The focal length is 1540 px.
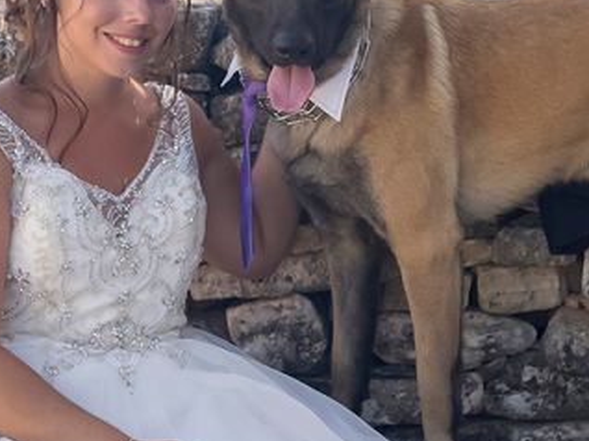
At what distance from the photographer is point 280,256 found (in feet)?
11.8

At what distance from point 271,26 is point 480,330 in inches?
39.6

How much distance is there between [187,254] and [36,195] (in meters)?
0.36

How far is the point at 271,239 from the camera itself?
3564mm

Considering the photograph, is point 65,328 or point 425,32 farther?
point 425,32

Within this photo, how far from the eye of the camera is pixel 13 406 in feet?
8.94

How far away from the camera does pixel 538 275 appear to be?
12.7 ft

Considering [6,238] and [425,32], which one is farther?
[425,32]

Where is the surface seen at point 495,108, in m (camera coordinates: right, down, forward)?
(0.48, -0.27, 3.64)

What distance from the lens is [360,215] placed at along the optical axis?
3627mm

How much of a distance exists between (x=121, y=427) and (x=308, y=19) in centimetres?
107

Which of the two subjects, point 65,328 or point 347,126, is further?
point 347,126

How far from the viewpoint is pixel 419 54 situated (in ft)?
11.8

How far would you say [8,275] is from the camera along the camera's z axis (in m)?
2.94

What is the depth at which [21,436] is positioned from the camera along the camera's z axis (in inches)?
107

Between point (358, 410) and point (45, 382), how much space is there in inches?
49.7

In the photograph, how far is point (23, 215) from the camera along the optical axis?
2908 mm

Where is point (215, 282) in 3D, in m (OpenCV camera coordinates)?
(-0.20, 0.16, 3.91)

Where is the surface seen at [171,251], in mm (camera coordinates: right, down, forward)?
(-244, 61, 3078)

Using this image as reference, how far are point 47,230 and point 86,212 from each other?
89mm

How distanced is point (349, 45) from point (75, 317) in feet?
3.14
